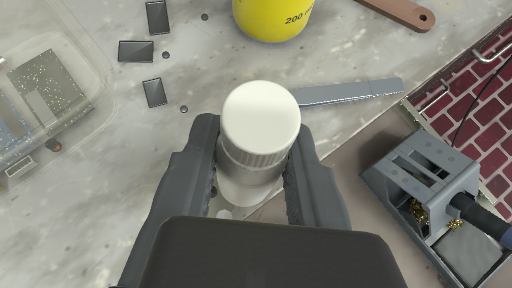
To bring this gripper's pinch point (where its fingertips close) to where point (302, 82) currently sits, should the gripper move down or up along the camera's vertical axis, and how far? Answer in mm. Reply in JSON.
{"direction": "up", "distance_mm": 44}

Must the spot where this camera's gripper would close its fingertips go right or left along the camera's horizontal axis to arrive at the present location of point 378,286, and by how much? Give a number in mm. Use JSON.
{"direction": "right", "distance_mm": 16}

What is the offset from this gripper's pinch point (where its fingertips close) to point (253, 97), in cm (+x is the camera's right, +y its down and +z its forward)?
(0.1, -1.0, -5.8)

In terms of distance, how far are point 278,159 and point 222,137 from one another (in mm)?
19

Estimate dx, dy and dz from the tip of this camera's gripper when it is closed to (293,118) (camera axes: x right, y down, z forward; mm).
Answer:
(13, -3, -59)

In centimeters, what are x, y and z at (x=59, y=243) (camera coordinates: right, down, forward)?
(-12.8, 6.5, 24.5)

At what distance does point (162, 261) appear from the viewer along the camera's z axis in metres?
0.04

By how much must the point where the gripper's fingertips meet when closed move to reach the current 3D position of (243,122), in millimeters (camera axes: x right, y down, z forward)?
(-2, -2, -61)

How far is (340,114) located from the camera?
286 mm

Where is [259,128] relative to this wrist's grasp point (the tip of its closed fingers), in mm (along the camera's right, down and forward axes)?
(3, 0, -61)

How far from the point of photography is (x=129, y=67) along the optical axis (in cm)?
28.4

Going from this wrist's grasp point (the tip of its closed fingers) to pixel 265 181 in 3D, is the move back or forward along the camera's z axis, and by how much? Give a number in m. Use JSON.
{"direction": "back", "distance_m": 0.031}

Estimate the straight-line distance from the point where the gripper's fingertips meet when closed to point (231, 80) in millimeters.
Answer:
128

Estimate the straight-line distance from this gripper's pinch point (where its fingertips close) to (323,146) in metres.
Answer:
0.12

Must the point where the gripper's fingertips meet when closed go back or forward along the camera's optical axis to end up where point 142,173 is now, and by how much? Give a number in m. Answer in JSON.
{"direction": "forward", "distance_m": 0.093}

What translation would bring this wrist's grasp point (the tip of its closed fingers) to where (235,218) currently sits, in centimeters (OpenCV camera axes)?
(-1.2, 5.5, 8.9)

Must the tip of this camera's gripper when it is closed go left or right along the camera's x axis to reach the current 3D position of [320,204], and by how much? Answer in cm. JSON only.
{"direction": "right", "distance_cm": 2.1}

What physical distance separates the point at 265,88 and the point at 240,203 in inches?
3.39

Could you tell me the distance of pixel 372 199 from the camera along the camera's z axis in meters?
0.40
